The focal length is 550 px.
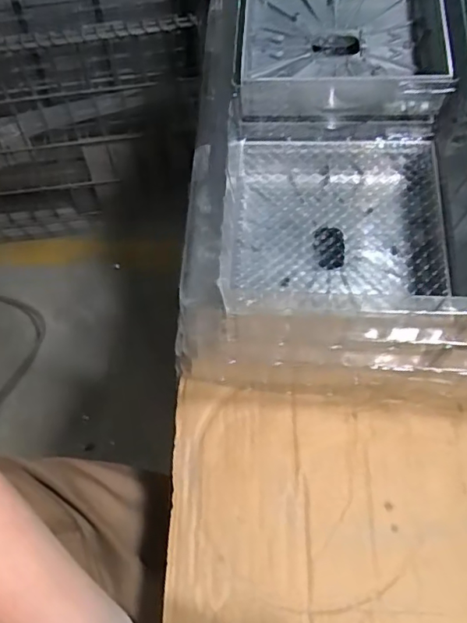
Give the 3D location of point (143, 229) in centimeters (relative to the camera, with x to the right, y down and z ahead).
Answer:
(-20.8, -19.0, 126.2)

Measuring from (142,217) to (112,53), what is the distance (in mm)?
338

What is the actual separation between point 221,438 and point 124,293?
2.830ft

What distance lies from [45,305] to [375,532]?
102.6 cm

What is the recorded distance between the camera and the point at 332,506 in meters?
0.39

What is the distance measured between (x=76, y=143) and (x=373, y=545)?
0.92 m

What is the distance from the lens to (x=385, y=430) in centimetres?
41.6

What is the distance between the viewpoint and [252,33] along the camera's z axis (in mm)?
419

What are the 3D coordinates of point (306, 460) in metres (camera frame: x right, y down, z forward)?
(0.052, 0.108, 0.404)

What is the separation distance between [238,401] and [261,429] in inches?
1.13

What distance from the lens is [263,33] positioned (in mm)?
430

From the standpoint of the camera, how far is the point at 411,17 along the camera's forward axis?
1.424 ft

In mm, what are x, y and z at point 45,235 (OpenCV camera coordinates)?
(-450, -181, 1291)

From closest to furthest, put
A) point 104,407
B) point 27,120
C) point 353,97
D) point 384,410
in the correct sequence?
point 353,97 → point 384,410 → point 27,120 → point 104,407

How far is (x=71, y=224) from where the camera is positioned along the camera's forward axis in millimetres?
1263

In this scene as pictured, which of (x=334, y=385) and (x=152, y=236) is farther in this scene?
(x=152, y=236)

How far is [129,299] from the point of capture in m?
1.22

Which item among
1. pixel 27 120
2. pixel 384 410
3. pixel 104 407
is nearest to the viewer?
pixel 384 410

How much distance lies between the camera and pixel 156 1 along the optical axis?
1046mm

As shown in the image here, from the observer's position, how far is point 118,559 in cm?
43.1

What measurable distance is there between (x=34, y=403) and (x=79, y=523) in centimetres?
79.3

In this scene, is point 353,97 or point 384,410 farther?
point 384,410

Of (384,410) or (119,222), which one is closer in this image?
(384,410)
